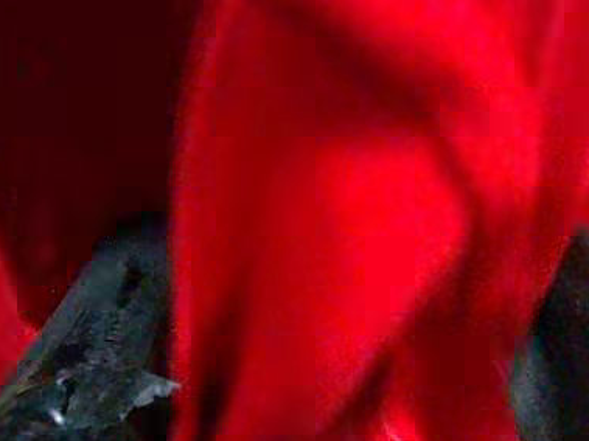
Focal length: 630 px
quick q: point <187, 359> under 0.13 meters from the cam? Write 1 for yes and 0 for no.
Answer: 1
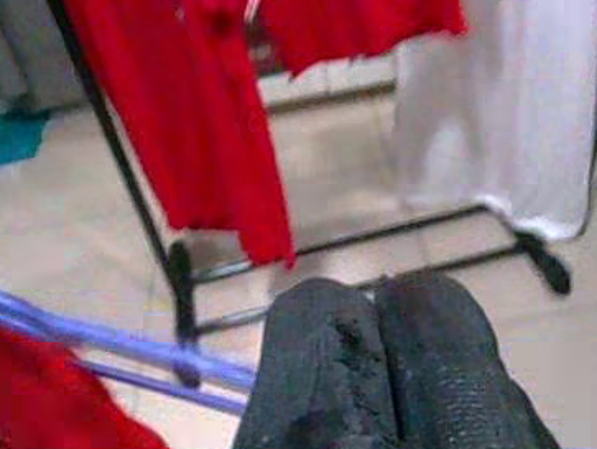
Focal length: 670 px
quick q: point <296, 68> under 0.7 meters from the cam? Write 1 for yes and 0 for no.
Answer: 0
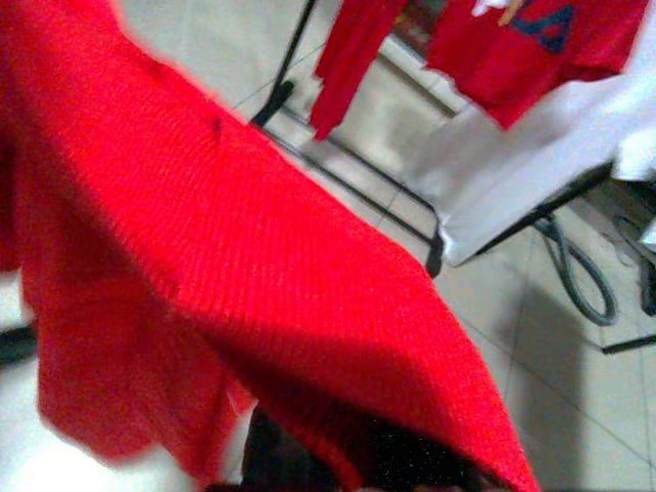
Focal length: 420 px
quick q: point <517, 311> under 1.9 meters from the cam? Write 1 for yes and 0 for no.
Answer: 1
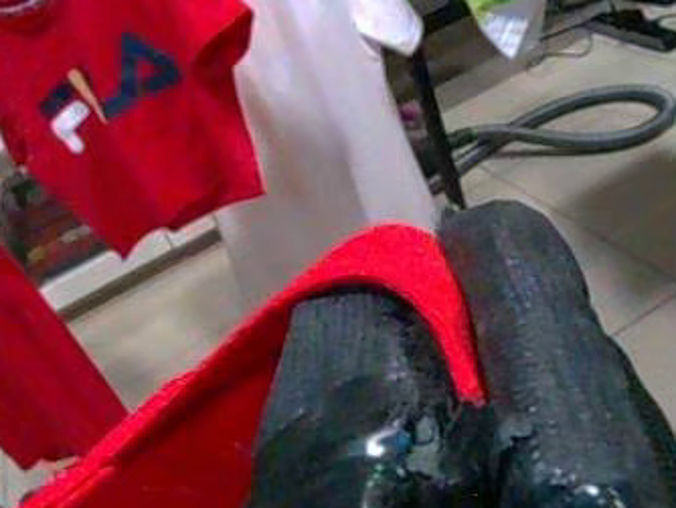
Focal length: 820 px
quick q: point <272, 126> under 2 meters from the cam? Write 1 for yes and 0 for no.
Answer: 1
